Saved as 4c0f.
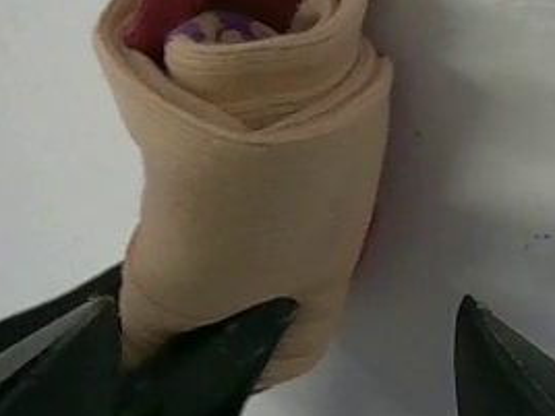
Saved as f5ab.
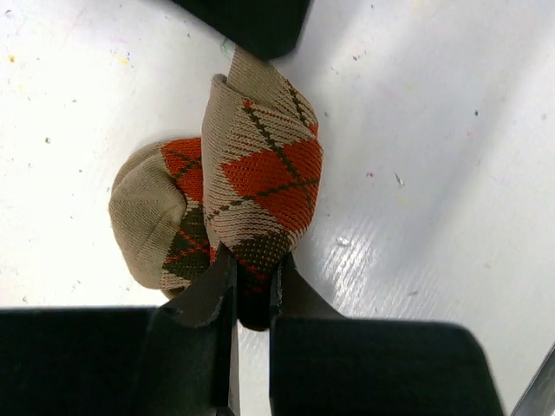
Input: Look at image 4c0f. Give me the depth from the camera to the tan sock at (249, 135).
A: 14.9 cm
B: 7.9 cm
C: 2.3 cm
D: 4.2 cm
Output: A: 14.9 cm
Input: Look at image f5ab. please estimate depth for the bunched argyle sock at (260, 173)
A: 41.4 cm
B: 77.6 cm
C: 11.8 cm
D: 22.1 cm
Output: C: 11.8 cm
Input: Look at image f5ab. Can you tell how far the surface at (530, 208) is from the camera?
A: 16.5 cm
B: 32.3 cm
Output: A: 16.5 cm
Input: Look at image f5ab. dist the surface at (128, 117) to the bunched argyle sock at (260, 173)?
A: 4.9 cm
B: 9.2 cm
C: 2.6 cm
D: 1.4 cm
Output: B: 9.2 cm
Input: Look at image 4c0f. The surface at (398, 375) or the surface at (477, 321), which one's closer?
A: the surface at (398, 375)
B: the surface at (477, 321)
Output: B: the surface at (477, 321)
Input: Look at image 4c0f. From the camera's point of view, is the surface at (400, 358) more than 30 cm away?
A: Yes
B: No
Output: B: No
